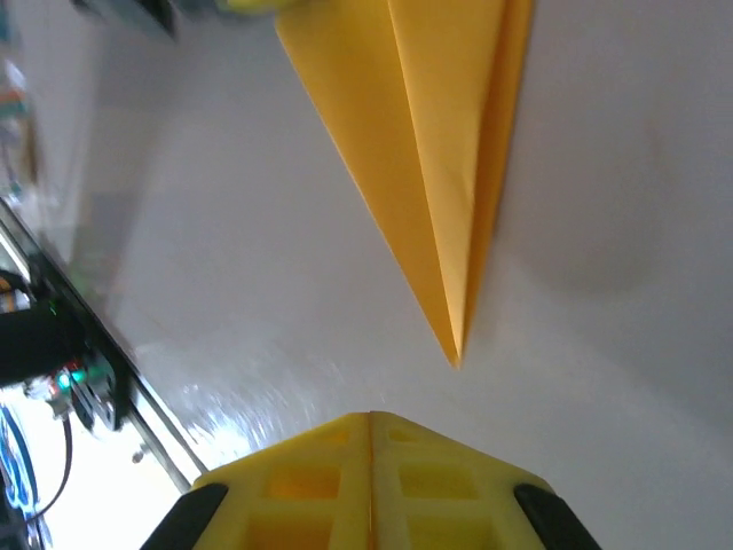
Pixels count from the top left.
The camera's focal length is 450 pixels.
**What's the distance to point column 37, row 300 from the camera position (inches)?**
16.4 inches

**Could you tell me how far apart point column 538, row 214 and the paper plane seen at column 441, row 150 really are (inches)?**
1.3 inches

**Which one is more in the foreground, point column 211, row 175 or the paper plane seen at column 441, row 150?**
The paper plane seen at column 441, row 150

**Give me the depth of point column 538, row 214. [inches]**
4.6 inches

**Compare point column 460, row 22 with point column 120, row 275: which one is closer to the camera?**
Point column 460, row 22

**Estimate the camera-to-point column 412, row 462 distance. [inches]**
2.8 inches

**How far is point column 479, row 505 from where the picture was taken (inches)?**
2.4 inches

